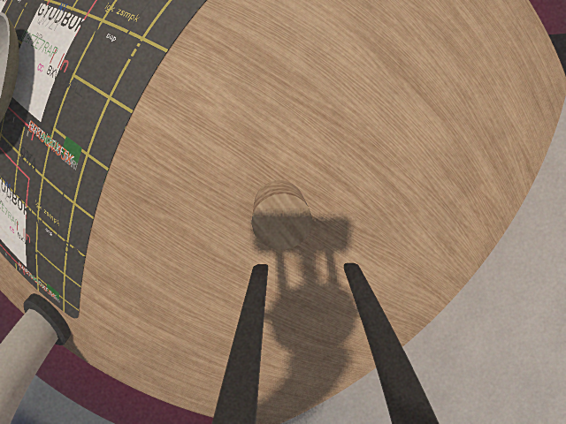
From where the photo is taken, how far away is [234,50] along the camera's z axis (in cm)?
13.8

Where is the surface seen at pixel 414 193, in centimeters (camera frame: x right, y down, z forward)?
(11.3, -1.6, 18.6)

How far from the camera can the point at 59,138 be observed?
0.141m

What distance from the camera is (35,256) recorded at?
7.10 inches

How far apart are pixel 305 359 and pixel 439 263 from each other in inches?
7.53

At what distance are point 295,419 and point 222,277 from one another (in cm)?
35.6

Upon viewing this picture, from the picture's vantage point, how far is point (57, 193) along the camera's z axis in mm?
158

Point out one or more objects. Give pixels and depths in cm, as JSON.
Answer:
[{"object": "cylinder", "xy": [280, 215], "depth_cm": 14.8}]

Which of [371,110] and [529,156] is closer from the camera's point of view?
[371,110]

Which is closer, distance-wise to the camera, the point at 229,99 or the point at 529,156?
the point at 229,99

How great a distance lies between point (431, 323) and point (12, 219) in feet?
1.816

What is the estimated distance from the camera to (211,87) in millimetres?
146

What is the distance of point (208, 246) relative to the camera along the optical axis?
0.623ft

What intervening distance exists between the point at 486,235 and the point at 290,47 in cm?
28.5

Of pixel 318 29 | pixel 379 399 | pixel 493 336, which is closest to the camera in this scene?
pixel 318 29

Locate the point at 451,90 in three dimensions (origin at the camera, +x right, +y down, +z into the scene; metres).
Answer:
(0.145, -0.105, 0.154)

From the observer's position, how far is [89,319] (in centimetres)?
21.9

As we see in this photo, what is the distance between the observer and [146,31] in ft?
0.401
